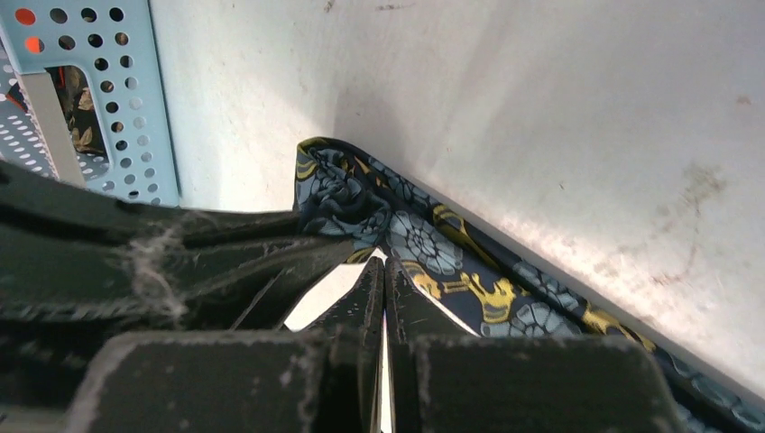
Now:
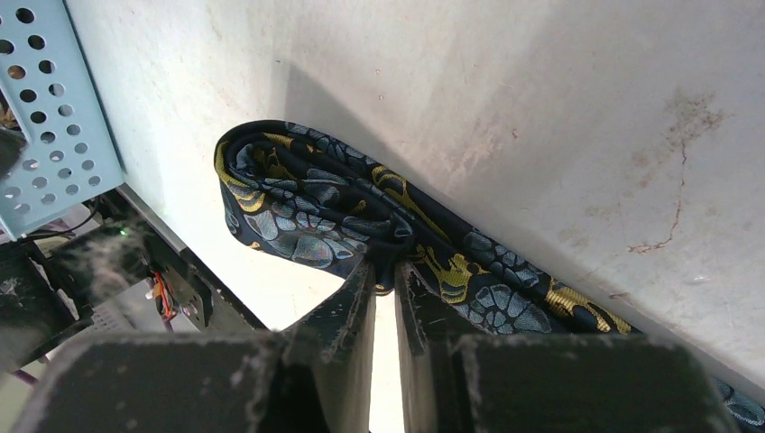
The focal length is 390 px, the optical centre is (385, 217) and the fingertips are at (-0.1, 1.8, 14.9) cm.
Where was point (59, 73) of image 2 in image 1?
[135, 68]
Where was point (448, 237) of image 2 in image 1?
[498, 266]
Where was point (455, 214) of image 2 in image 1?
[505, 247]
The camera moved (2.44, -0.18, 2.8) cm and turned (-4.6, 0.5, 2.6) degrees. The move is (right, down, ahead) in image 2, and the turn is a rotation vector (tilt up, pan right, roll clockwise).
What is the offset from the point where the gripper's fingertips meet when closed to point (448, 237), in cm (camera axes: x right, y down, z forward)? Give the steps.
Same point in image 1: (498, 266)
Lens distortion: small
Without the rotation = (498, 266) rotated by (4.6, -0.5, -2.6) degrees = (495, 229)
Parallax in x = 495 - 448 = 47 px
Pixels from centre = 495 - 385 = 110 px
Depth = (focal length * move right - pixels from centre * move ahead) / parallax = (390 * 2.44 - 110 * 2.8) / 47 = (951.6 - 308) / 47 = 643.6 / 47 = 13.7 cm
Right of the camera = (x - centre x) * depth / focal length = (448 - 385) * 13.7 / 390 = 2.2 cm
Down from the camera = (y - centre y) * depth / focal length = (237 - 217) * 13.7 / 390 = 0.7 cm
Offset = (right, down, depth) - fingertips = (2.2, 0.7, 13.7) - (-0.1, 1.8, 14.9) = (2.3, -1.1, -1.2) cm
If I closed now, would that point be between the fingertips? maybe
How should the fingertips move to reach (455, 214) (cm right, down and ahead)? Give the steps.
Same point in image 1: (505, 247)
Lens distortion: small
Without the rotation = (505, 247) rotated by (4.6, -0.5, -2.6) degrees = (502, 210)
Parallax in x = 502 - 455 = 47 px
Pixels from centre = 502 - 385 = 117 px
Depth = (focal length * move right - pixels from centre * move ahead) / parallax = (390 * 2.44 - 117 * 2.8) / 47 = (951.6 - 327.6) / 47 = 624 / 47 = 13.3 cm
Right of the camera = (x - centre x) * depth / focal length = (455 - 385) * 13.3 / 390 = 2.4 cm
Down from the camera = (y - centre y) * depth / focal length = (214 - 217) * 13.3 / 390 = -0.1 cm
Offset = (right, down, depth) - fingertips = (2.4, -0.1, 13.3) - (-0.1, 1.8, 14.9) = (2.5, -1.9, -1.6) cm
If I closed now, would that point be between the fingertips? no
